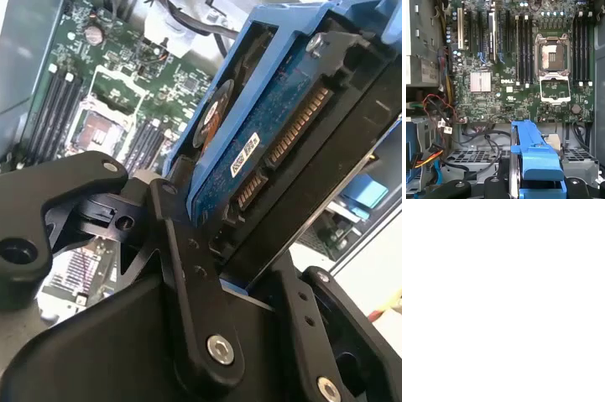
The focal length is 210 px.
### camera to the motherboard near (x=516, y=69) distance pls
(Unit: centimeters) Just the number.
46.8

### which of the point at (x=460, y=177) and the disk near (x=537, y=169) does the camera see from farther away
point at (x=460, y=177)

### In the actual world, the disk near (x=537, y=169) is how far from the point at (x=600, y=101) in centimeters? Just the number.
38.9

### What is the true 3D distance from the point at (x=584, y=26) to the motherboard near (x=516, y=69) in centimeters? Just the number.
17.8

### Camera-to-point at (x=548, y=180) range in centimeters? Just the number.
10.1

